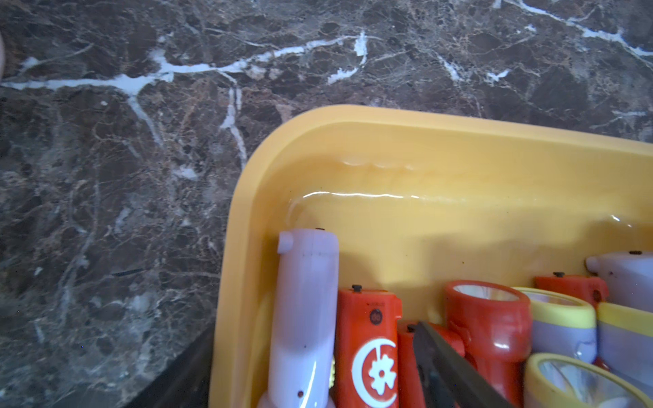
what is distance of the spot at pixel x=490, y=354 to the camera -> 5 in
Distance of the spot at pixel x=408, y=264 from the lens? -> 6 in
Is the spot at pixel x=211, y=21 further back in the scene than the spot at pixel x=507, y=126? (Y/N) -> Y
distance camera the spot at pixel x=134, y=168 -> 6 in
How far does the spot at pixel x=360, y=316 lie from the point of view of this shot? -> 5 in
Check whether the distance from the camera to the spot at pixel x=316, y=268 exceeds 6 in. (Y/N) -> N
